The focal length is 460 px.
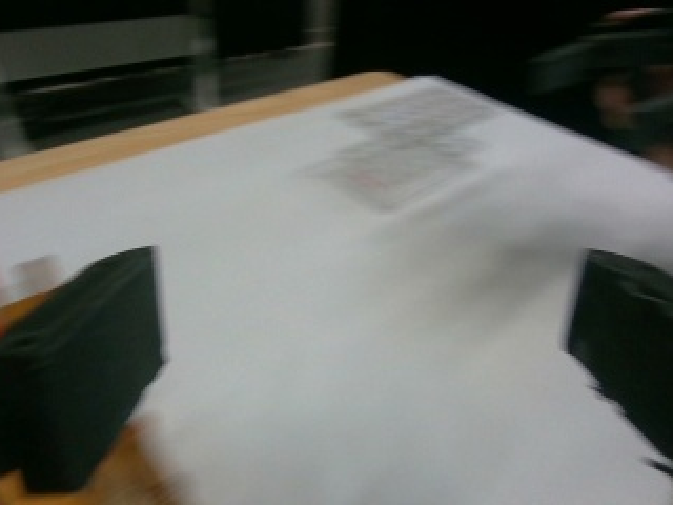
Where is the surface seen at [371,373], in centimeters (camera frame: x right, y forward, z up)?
(2.2, 29.4, -7.8)

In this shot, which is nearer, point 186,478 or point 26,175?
point 186,478

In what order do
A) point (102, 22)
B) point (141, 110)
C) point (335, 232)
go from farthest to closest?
point (141, 110) → point (102, 22) → point (335, 232)

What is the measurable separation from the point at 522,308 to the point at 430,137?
0.279 meters

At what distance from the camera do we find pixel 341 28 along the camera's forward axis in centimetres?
154.9

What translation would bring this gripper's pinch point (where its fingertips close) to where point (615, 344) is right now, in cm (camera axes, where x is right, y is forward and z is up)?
(4.2, -3.3, -0.8)

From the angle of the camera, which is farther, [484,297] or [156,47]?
[156,47]

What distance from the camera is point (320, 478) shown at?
23.9cm

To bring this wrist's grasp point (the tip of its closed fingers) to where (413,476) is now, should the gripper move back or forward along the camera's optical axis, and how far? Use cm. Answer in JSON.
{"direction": "forward", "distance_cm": 13.2}

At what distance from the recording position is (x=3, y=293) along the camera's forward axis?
30.8 centimetres

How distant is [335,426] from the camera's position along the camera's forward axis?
0.263 m

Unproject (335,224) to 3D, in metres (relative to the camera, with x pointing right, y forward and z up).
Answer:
(-0.001, 0.415, 0.026)

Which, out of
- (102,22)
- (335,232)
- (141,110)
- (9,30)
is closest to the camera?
(335,232)

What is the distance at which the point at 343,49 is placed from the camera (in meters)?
1.594

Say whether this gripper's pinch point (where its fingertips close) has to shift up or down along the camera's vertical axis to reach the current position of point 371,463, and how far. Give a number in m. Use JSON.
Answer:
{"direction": "down", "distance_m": 0.108}

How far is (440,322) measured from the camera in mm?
335

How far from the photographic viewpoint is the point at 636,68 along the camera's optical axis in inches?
12.03

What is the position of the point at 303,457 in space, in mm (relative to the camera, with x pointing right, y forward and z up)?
(-18, 247, -111)

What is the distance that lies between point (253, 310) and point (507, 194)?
1.006ft

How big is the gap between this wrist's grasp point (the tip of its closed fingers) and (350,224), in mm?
305

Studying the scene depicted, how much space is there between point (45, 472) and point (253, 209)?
1.201 feet

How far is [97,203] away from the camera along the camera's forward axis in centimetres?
39.9

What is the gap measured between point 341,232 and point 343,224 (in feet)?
0.046

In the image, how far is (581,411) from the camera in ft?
0.953

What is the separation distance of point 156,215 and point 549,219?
1.224 ft

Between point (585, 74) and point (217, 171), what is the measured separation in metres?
0.329
